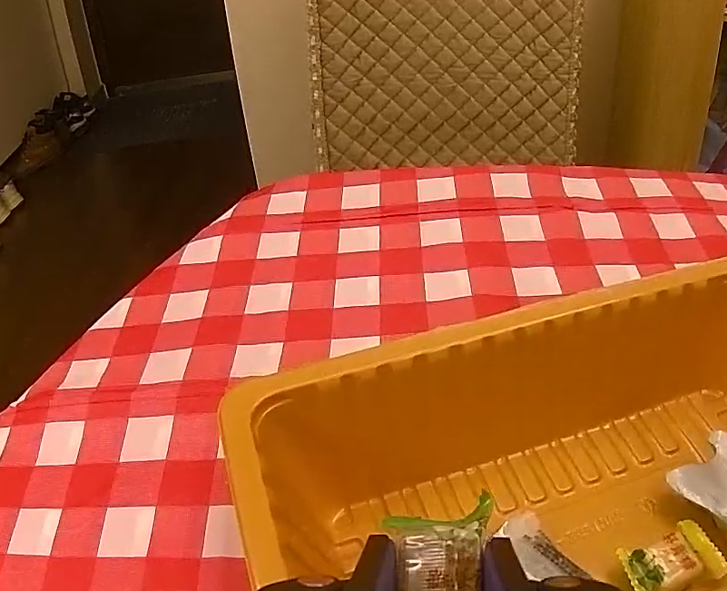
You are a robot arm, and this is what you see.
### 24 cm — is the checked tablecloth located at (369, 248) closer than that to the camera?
no

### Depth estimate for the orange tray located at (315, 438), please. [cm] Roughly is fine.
About 28 cm from the camera.

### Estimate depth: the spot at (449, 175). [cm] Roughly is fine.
Approximately 50 cm.

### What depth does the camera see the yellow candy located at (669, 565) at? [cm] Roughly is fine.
23 cm.

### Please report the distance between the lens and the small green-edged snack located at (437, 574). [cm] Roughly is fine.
Looks like 13 cm.

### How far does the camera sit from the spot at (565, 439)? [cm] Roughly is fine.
31 cm from the camera.

